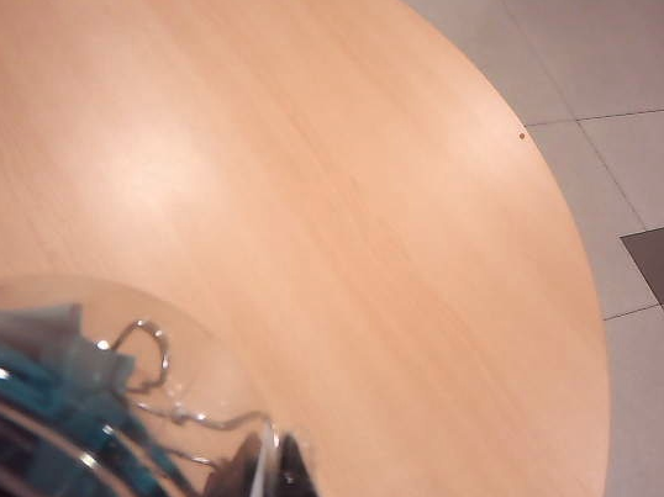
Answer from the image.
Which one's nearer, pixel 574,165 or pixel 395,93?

Pixel 395,93

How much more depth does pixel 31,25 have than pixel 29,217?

79 mm

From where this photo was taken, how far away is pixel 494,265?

481 mm

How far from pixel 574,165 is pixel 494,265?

1403 mm

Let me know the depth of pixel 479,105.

569 mm

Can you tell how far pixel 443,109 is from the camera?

553 mm

